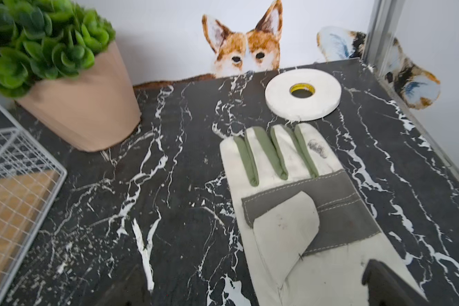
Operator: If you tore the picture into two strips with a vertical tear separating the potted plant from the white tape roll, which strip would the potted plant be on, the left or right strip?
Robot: left
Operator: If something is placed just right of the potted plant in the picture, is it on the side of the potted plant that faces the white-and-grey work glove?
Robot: yes
